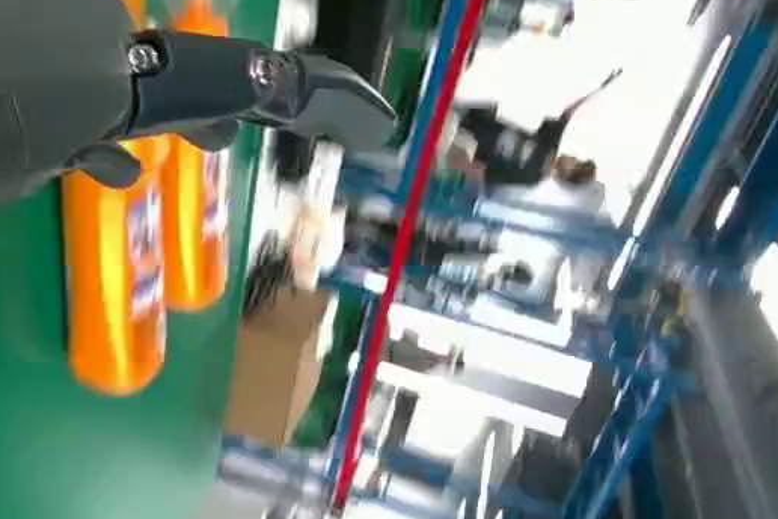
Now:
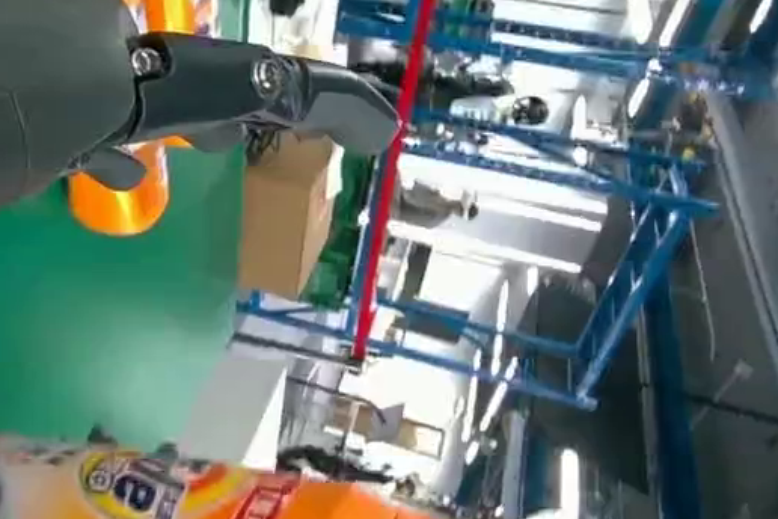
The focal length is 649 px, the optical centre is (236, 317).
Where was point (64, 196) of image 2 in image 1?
[65, 347]
